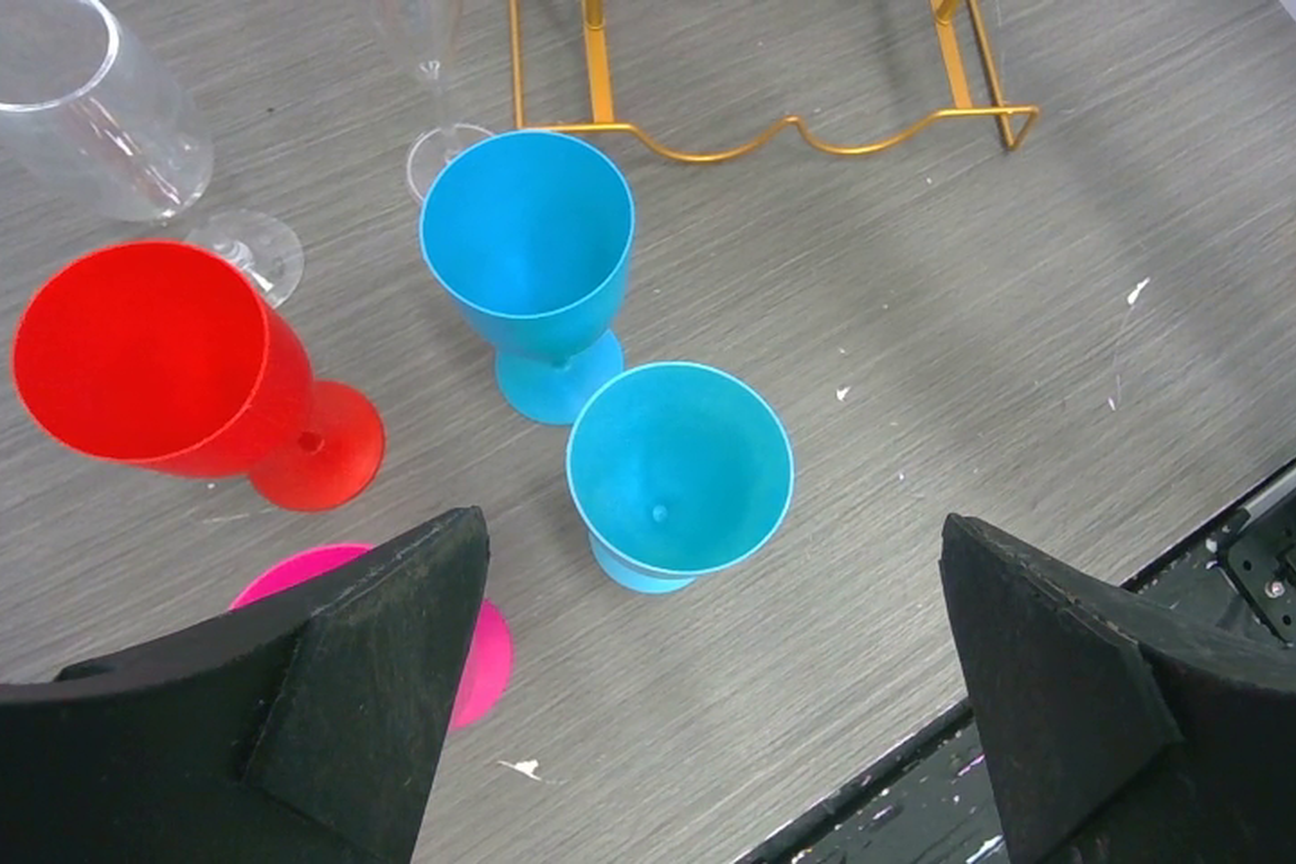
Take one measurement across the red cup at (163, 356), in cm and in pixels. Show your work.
Actual size ≈ 17.6 cm
Endpoints: (22, 319), (378, 414)
Size in the image = √((378 - 22)² + (414 - 319)²) = 368 px
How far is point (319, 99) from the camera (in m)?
0.486
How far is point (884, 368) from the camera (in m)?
0.495
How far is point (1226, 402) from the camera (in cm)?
52.6
